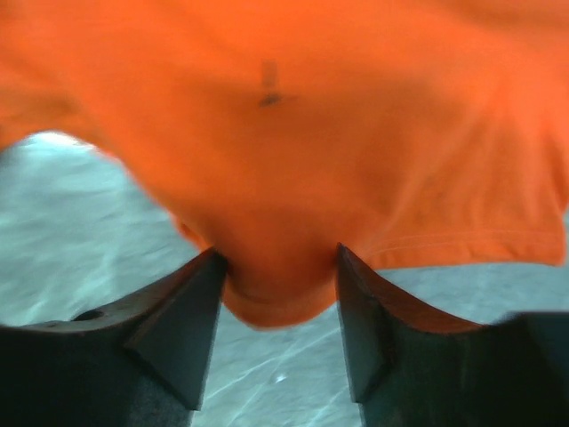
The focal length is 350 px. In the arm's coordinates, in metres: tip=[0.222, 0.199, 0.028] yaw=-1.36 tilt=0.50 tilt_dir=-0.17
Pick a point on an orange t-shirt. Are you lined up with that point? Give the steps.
Orange t-shirt: at (396, 129)
Going straight down, the gripper lands at: (278, 251)
Error right in the picture ≈ 0.057 m
Error up in the picture ≈ 0.047 m
Picture right, in the arm's axes = (cos(yaw), sin(yaw)) = (cos(-1.36), sin(-1.36)) = (0.209, -0.978)
Picture up, in the arm's axes = (-sin(yaw), cos(yaw)) = (0.978, 0.209)
Move = error right · picture right + error up · picture up = 0.057 · (0.209, -0.978) + 0.047 · (0.978, 0.209) = (0.058, -0.046) m
New position = tip + move = (0.222, 0.199) + (0.058, -0.046) = (0.280, 0.153) m
Distance to move = √(0.058² + (-0.046)²) = 0.074 m
Lined up (within 0.02 m)? 0.074 ≥ 0.02, so no
